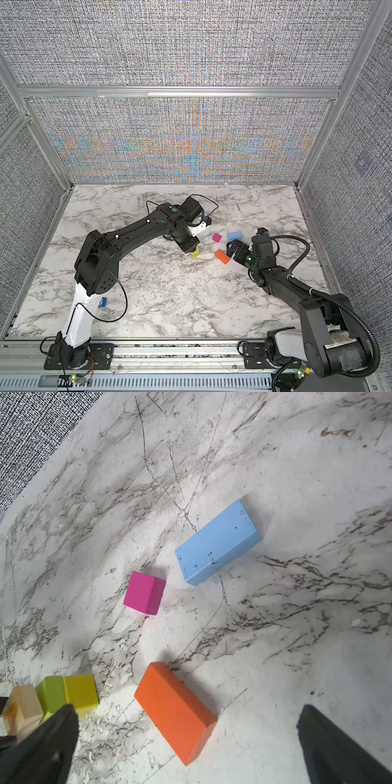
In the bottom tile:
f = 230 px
the blue slab @ (218, 542) separation from fingertips (m): 0.106
fingertip plane to the magenta cube @ (145, 592) (m): 0.108
the magenta cube @ (145, 592) left-right relation to gripper: left
forward TCP travel left to the orange slab @ (175, 711) (m): 0.040
the orange slab @ (175, 711) offset from gripper (L/R) (m; count right as positive): -0.008
